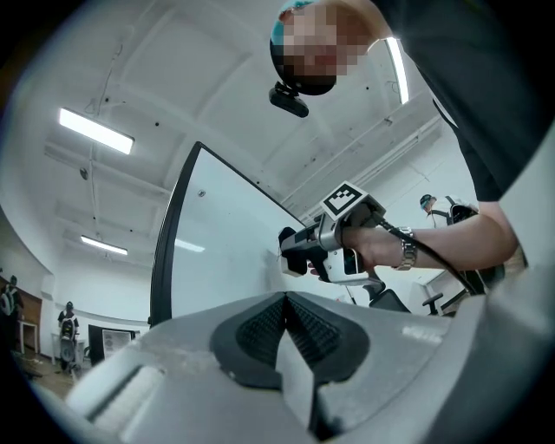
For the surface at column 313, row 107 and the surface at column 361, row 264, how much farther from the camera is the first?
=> 171.9 cm
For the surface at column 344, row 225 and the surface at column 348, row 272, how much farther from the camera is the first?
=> 2.6 cm
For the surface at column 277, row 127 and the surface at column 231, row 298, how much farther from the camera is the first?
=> 189.2 cm
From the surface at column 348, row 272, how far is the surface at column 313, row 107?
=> 283.2 cm
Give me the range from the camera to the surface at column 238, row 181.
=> 41.3 cm
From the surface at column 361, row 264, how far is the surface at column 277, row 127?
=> 263.6 cm
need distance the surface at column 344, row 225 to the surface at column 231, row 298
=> 20.2 cm
